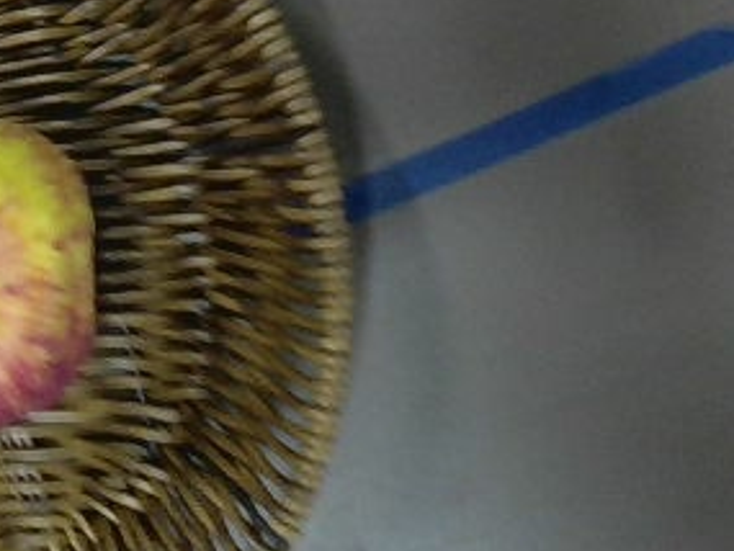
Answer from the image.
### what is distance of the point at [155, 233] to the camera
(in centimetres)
Approximately 29.2 centimetres.

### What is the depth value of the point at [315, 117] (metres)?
Approximately 0.250 metres.

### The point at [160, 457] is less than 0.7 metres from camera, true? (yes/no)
Yes.

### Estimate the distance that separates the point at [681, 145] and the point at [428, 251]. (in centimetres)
Approximately 6.3 centimetres.

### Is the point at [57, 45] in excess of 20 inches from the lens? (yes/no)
No.

